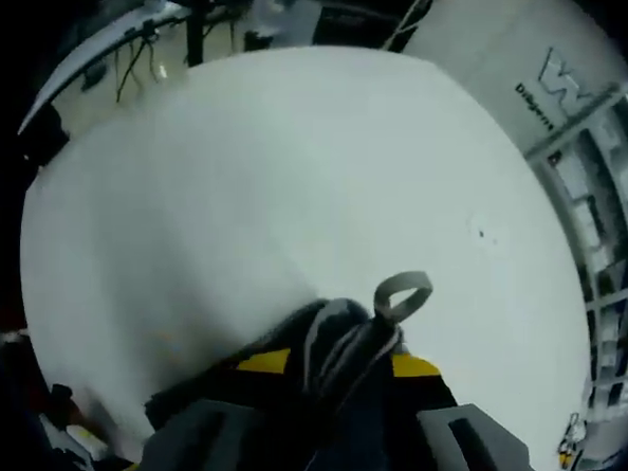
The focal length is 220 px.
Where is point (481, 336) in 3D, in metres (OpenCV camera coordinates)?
(0.196, 0.116, 0.190)

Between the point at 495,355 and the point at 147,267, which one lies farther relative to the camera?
the point at 495,355

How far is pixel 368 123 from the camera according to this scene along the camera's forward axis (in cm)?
26.9

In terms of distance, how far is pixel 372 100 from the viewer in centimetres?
29.9

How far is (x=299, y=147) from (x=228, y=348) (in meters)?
0.198

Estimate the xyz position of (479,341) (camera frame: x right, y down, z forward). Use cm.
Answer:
(19.1, 12.1, 18.6)

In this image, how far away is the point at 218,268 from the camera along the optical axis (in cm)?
16.2

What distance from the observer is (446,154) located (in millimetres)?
295

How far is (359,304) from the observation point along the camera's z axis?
169 millimetres

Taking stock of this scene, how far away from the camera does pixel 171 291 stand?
146 millimetres

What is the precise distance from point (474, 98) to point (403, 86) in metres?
0.444

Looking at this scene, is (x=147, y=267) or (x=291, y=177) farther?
(x=291, y=177)

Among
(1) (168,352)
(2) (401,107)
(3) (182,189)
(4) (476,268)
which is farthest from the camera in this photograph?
(2) (401,107)

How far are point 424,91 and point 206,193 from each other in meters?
0.486

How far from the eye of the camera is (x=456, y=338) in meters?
0.182

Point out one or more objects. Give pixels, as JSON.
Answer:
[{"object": "dark grey towel", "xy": [333, 342]}]

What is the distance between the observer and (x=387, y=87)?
0.336 metres

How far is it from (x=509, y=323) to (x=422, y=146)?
28.8 centimetres
